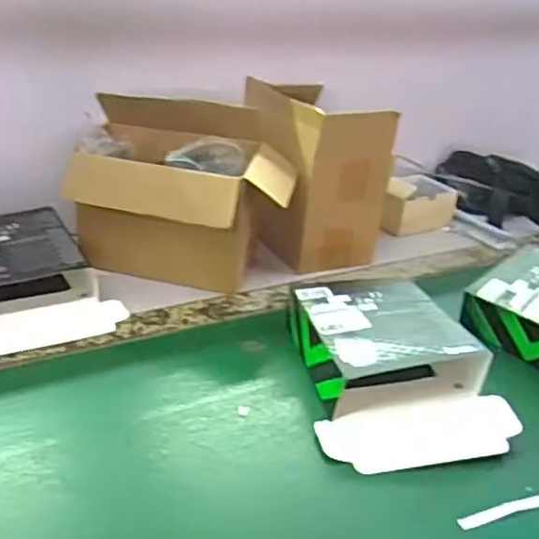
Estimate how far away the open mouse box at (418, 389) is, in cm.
68.8
